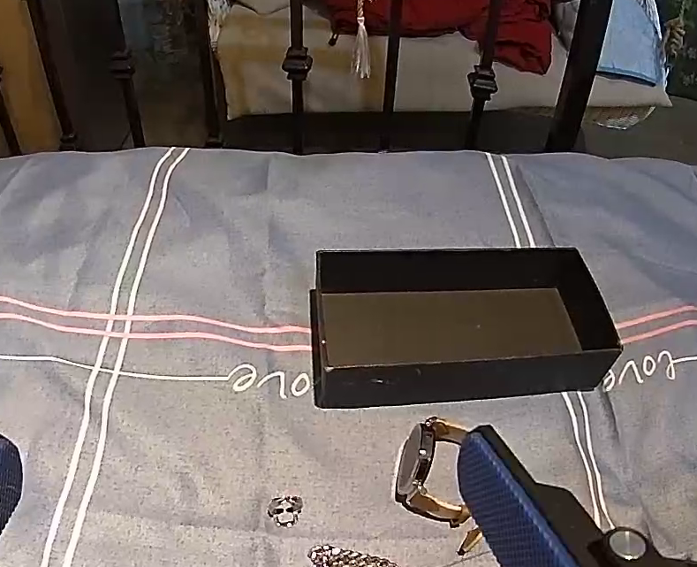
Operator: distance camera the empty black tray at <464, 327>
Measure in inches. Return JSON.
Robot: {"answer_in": 14.9}
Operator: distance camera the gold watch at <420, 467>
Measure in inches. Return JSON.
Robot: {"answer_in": 11.0}
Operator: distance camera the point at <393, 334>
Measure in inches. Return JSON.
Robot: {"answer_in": 14.5}
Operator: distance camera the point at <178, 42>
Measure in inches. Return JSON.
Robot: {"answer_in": 66.9}
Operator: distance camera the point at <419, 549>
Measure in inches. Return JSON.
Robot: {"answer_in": 10.6}
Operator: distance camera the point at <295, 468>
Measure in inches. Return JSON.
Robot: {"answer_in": 11.7}
